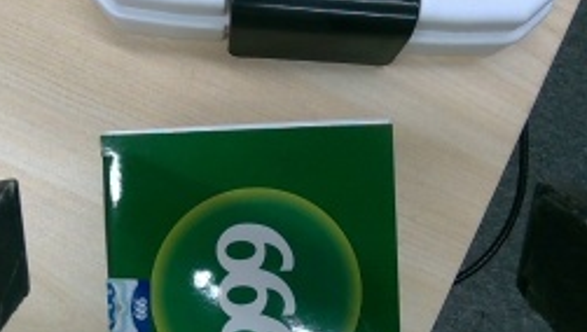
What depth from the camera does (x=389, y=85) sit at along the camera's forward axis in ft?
0.700

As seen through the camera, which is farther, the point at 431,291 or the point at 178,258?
the point at 431,291

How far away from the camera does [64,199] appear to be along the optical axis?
194 mm

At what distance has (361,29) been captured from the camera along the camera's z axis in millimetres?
187

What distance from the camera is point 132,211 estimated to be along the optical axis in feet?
0.410

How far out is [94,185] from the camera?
0.195 m

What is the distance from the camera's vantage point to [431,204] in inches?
8.53

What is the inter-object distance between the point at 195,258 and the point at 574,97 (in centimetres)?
93.5

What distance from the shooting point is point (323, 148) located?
0.433ft

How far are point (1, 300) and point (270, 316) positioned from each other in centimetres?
6.9

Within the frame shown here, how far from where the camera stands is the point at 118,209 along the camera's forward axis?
12.5 cm

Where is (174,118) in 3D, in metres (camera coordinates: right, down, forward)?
(-0.048, -0.019, 0.200)

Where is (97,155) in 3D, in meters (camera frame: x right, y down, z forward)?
(-0.079, -0.004, 0.195)

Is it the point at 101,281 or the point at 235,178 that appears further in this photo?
the point at 101,281

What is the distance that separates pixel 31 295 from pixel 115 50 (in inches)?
4.11

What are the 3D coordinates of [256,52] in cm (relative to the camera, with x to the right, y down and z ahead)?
(-1.5, -4.5, 20.0)

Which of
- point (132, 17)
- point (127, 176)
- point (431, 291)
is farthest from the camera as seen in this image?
point (431, 291)

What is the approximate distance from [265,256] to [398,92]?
0.363 feet

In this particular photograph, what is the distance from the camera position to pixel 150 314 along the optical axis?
12.6 centimetres

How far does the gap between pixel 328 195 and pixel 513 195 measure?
2.814 ft

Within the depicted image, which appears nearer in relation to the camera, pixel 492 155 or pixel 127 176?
pixel 127 176

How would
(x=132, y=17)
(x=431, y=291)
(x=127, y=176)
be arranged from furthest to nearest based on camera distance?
(x=431, y=291)
(x=132, y=17)
(x=127, y=176)

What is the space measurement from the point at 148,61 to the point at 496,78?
5.60 inches
